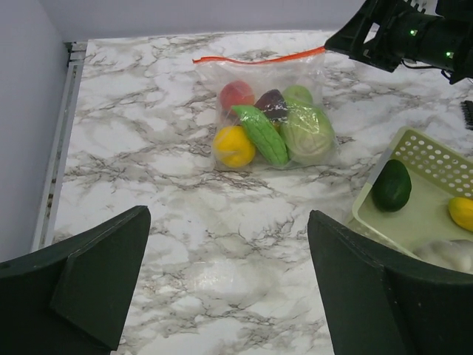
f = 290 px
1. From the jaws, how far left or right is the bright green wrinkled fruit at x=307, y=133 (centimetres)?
right: 11.8
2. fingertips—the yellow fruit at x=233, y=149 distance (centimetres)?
33.8
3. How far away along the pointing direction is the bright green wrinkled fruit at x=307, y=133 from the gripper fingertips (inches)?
10.8
